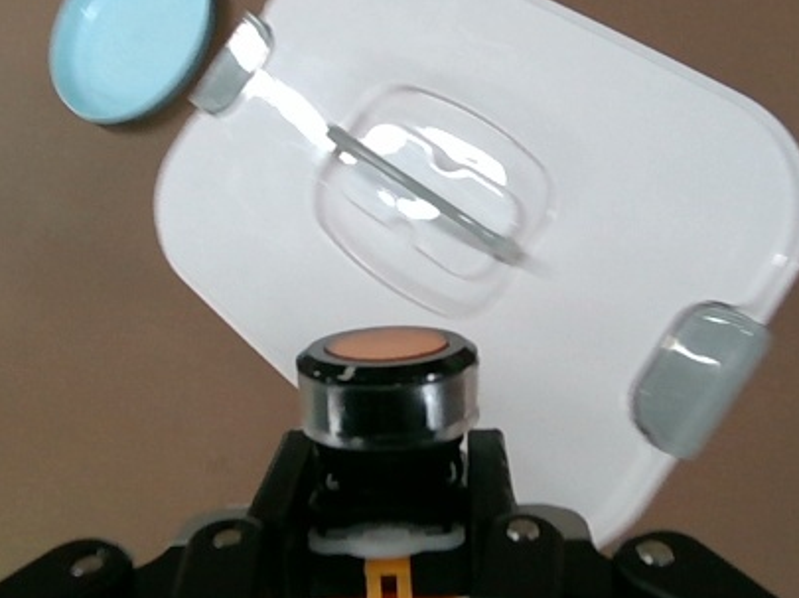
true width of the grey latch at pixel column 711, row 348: 4 centimetres
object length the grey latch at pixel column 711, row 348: 7 centimetres
